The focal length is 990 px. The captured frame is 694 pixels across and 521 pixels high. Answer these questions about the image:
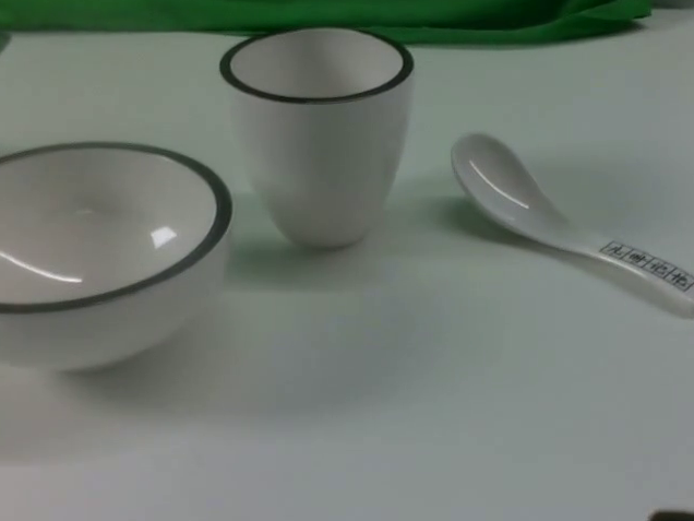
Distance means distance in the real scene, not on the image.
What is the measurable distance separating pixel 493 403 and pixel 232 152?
22.6cm

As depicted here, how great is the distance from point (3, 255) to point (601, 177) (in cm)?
27.5

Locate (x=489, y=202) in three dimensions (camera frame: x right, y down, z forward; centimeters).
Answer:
(6.2, -2.5, 42.9)

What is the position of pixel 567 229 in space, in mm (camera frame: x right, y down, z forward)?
(95, -13, 423)

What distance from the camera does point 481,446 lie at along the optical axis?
0.327 m

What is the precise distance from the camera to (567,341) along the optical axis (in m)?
0.373

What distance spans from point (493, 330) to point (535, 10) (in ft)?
1.046

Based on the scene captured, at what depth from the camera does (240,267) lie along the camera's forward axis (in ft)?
1.393

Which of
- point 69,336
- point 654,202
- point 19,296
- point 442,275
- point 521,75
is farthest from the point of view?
point 521,75

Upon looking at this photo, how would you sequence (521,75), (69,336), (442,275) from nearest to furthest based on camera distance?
(69,336), (442,275), (521,75)

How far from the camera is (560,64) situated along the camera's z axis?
60.0 cm

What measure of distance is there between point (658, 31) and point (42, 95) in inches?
15.06

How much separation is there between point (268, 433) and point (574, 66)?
35.7 centimetres

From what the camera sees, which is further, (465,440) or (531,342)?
(531,342)

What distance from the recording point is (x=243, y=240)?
0.442 meters

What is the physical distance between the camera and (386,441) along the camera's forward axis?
330 mm

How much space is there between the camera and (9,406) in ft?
1.156

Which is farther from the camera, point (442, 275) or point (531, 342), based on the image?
point (442, 275)

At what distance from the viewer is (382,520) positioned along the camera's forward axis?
0.301 meters

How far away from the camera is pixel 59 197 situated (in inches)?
15.69

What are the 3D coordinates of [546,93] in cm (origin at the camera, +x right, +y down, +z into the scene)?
(11.4, -9.5, 56.6)

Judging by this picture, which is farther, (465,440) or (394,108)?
(394,108)

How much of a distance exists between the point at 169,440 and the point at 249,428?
0.027 meters
